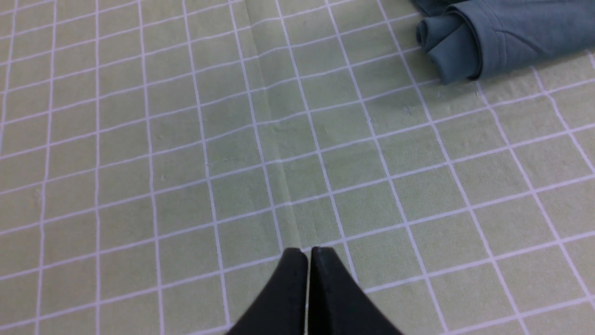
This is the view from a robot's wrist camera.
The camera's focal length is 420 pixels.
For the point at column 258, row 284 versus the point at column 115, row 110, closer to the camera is the point at column 258, row 284.
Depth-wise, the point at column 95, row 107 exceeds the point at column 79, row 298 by 7.9 cm.
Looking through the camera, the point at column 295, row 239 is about 31.5 cm away.
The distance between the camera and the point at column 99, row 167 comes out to 36.6 cm.
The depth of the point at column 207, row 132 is 36.7 cm.
